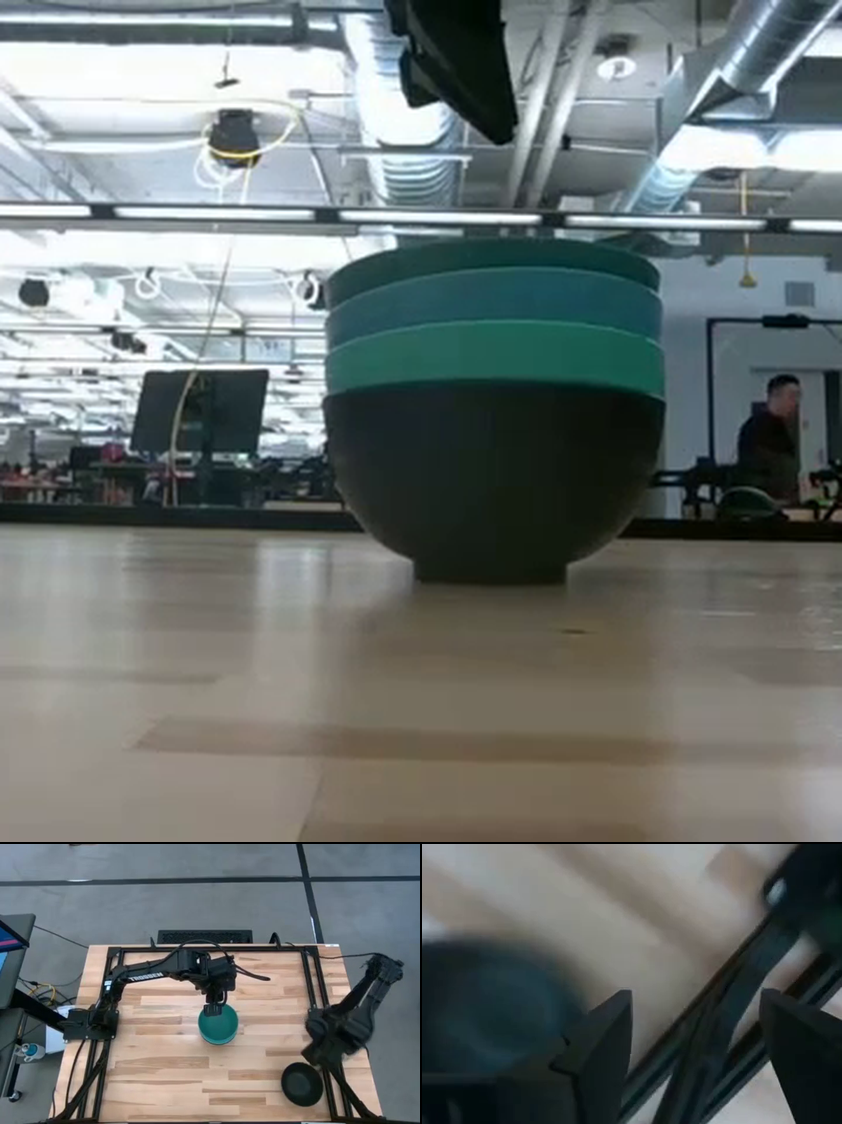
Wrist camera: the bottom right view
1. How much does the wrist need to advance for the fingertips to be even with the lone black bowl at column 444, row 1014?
11.2 centimeters or so.
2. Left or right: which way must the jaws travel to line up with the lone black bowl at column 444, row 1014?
The answer is left.
